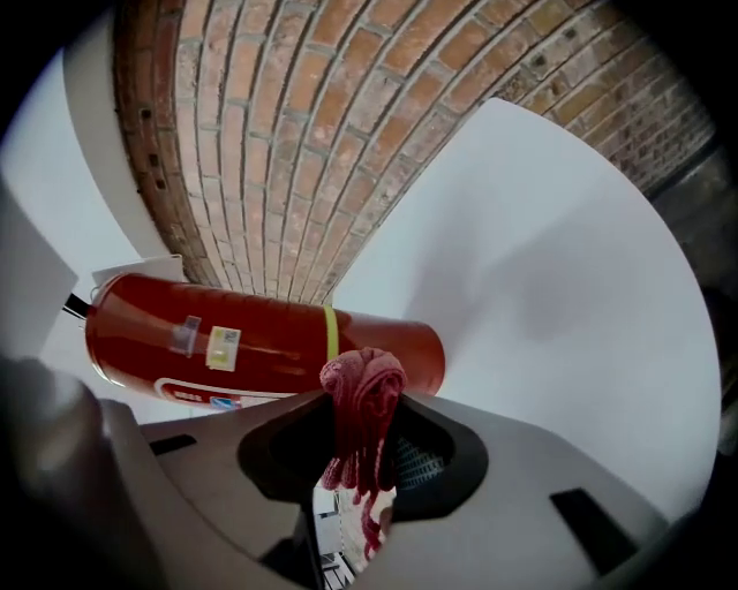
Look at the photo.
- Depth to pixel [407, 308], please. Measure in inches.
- 11.8 inches
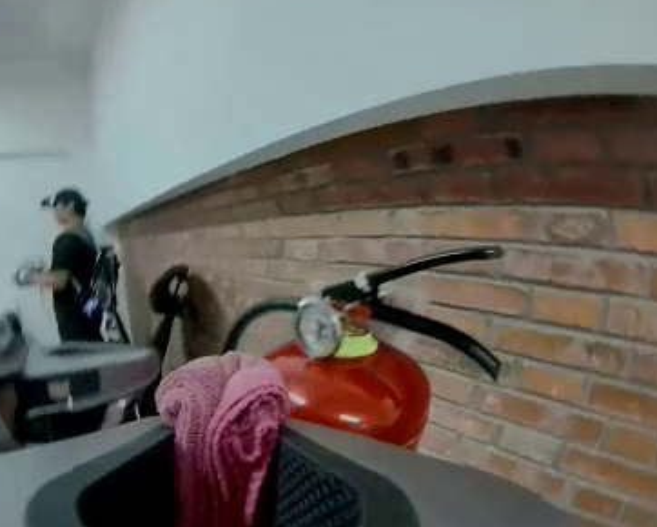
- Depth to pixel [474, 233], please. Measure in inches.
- 18.8 inches
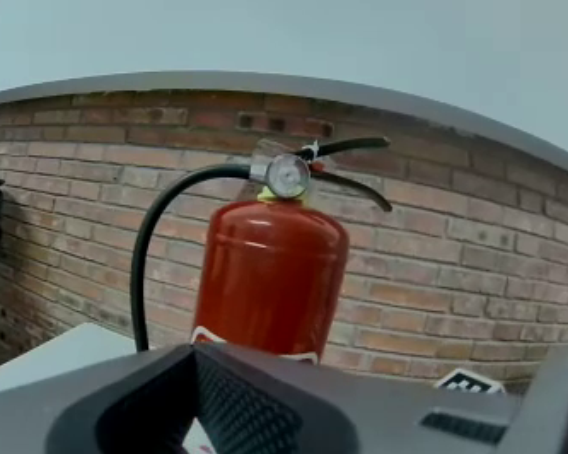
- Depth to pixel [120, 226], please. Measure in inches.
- 23.3 inches
